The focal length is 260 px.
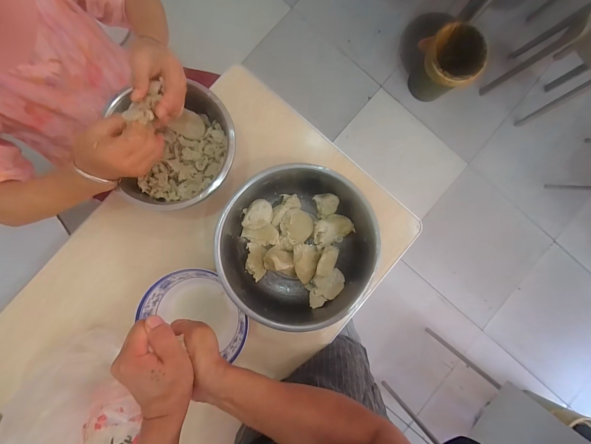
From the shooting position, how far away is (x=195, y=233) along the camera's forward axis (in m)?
0.553

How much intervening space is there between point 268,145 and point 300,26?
109.3 cm

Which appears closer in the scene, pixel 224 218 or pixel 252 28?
pixel 224 218

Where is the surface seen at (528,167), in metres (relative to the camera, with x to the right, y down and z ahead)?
(1.227, -0.284, 1.377)

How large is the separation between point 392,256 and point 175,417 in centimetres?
46.0

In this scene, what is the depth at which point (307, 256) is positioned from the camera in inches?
20.11

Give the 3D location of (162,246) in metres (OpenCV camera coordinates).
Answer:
(-0.275, 0.050, 0.542)

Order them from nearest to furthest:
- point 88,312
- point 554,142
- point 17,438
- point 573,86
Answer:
point 17,438
point 88,312
point 573,86
point 554,142

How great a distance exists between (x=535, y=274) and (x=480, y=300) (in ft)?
0.971

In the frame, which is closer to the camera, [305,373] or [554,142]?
[305,373]

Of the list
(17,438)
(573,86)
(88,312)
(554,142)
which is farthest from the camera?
(554,142)

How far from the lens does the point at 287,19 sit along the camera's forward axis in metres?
1.307

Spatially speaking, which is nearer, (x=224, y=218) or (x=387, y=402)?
(x=224, y=218)

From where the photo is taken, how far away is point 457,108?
134.8cm

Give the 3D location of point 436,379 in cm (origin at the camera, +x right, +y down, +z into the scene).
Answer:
(71.3, 79.8, 132.5)

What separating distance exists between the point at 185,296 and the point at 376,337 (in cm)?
117.7

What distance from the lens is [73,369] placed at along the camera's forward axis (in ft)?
1.593

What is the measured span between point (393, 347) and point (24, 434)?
1375mm

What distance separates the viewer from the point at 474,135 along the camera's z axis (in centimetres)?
133.2

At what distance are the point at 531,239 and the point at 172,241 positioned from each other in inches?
60.85

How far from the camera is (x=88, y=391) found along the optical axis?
50.4cm

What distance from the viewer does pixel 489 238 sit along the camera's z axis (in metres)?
1.313

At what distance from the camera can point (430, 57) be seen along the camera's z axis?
106.6cm
